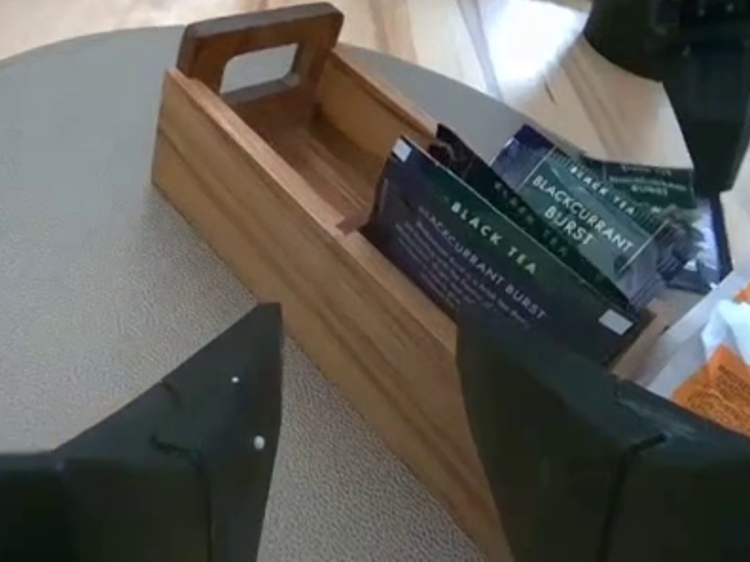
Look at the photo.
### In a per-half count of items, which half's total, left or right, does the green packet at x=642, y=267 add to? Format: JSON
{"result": "right"}

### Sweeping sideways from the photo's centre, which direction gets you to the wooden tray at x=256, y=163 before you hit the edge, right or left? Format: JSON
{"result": "left"}

